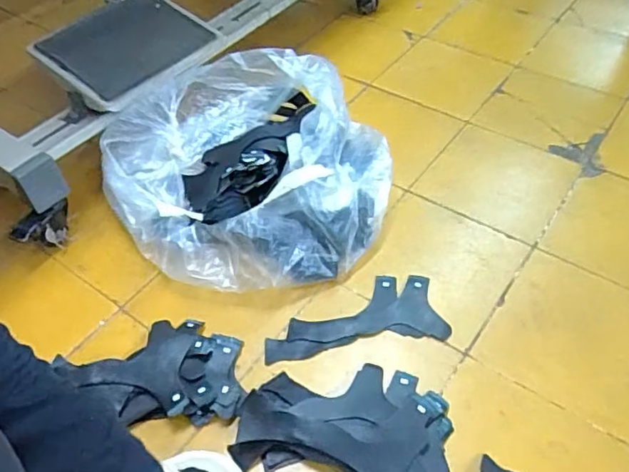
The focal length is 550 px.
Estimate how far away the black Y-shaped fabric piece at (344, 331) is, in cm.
70.9
